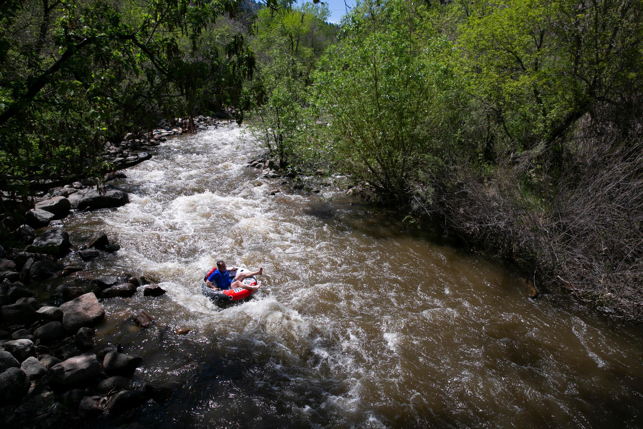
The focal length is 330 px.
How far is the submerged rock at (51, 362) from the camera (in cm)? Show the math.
Edge pixels: (46, 368), (61, 360)
True span ≈ 26.0 cm
Apparent span = sqrt((61 - 46)^2 + (368 - 360)^2) = 17 px
Depth = focal length * true span / apparent span = 330 * 26.0 / 17 = 504.7 cm
